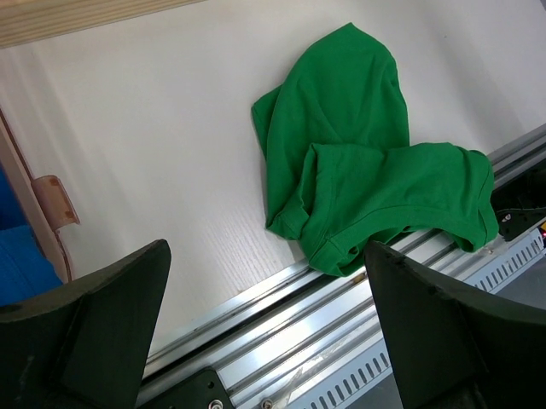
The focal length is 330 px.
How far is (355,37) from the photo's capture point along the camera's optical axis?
0.41 metres

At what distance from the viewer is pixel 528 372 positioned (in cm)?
5.8

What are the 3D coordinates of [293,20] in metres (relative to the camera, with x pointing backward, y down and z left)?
(-0.428, -0.244, -0.024)

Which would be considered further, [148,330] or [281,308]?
[281,308]

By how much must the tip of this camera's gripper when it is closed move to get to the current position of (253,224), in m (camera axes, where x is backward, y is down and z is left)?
(-0.221, -0.001, 0.021)

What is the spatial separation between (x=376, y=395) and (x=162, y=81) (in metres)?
0.43

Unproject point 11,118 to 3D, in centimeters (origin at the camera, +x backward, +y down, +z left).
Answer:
(-32.2, -8.8, 25.7)

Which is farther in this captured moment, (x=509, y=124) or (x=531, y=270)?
(x=509, y=124)

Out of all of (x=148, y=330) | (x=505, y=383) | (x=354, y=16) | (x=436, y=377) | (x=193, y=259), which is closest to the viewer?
(x=505, y=383)

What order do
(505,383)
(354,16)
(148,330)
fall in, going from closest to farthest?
(505,383) < (148,330) < (354,16)

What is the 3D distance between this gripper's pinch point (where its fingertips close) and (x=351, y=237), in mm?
212

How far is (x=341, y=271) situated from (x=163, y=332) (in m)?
0.20

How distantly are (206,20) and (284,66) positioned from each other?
10.8 cm

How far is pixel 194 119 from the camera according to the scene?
37.1 cm

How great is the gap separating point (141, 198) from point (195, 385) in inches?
7.68

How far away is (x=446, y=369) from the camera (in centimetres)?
8.2

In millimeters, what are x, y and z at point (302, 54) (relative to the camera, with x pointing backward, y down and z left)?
(-423, -197, -36)

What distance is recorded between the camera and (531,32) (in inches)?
21.70

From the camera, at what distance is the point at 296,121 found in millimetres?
379

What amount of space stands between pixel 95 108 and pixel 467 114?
493 millimetres

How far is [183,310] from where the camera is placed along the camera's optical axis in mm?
336

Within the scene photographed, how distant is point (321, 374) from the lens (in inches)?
14.27

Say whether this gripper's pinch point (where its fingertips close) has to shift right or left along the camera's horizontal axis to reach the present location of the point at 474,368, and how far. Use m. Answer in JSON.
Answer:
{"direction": "right", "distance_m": 0.045}

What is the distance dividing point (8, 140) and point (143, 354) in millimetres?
201

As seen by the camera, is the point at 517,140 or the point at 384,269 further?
the point at 517,140

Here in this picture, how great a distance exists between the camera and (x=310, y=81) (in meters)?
0.38

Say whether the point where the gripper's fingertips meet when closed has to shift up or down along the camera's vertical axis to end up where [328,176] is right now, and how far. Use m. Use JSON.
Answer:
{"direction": "up", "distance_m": 0.053}
